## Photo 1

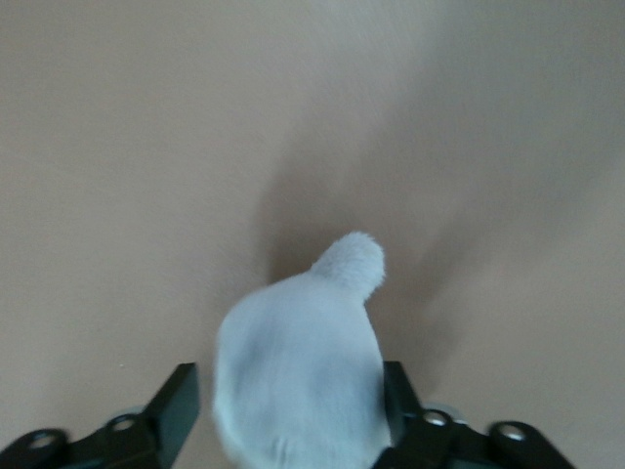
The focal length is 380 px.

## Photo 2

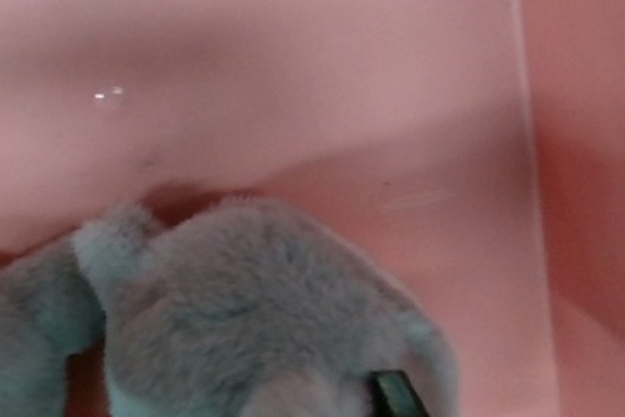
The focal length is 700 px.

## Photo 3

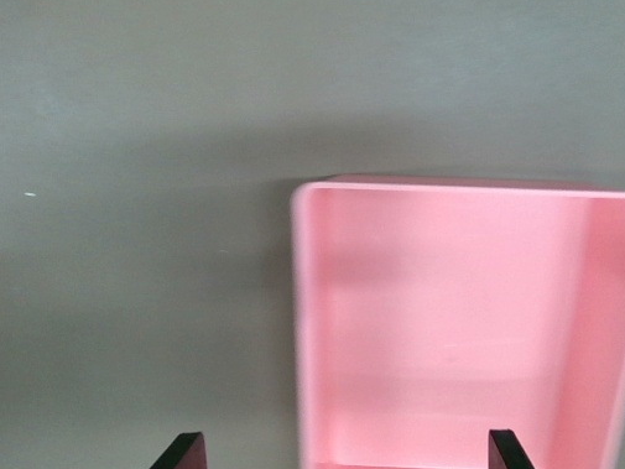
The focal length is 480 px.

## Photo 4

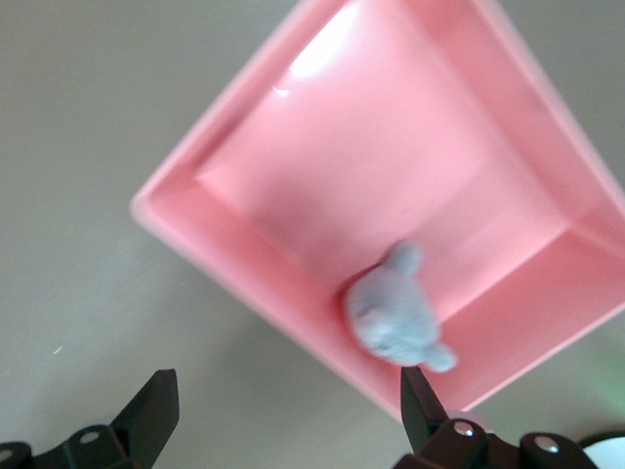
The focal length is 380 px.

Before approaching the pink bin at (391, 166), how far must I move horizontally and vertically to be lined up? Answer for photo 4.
Right by 8.2 cm, then up by 10.1 cm.
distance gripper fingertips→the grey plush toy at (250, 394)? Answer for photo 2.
3.1 cm.
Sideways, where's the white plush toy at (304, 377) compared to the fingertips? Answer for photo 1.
Right by 0.7 cm.
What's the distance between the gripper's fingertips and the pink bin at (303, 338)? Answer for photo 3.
19.4 cm.
